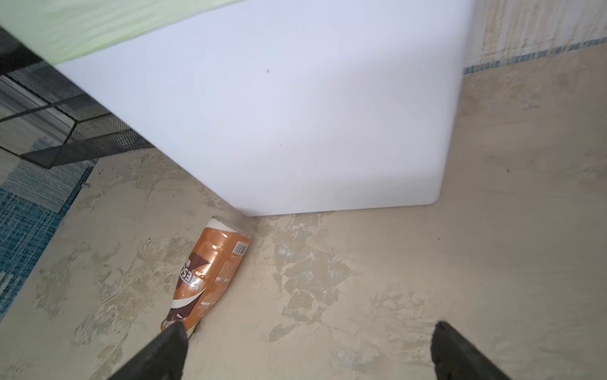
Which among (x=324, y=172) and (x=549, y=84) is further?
(x=549, y=84)

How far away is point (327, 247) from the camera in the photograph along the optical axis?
1.012 feet

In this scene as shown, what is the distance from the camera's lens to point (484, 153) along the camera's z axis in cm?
29.2

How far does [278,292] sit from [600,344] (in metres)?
0.284

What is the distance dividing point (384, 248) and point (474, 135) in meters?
0.174

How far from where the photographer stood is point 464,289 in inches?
9.25

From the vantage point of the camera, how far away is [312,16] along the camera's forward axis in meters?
0.135

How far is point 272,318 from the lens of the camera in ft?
0.951

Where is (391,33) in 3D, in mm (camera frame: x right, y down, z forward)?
(47, -78, 137)

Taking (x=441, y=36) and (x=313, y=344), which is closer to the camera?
(x=441, y=36)

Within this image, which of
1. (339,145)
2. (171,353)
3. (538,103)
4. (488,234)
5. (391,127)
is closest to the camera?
(171,353)

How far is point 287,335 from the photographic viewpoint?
0.275 metres

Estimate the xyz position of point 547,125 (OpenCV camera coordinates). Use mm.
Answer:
(277, -68, 281)

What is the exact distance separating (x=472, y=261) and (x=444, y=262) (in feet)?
0.082

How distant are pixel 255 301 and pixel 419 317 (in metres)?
0.185

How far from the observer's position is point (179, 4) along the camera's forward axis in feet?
0.452

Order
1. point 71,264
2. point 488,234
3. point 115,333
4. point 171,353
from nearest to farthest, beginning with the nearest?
point 171,353 → point 488,234 → point 115,333 → point 71,264

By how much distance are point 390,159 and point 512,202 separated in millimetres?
148

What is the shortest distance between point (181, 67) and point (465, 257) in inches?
11.39

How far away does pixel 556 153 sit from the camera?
263mm

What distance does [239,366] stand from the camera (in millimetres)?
277

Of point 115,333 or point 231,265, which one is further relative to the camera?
point 115,333

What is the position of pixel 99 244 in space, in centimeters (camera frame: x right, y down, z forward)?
(-38.0, 9.6, 48.2)
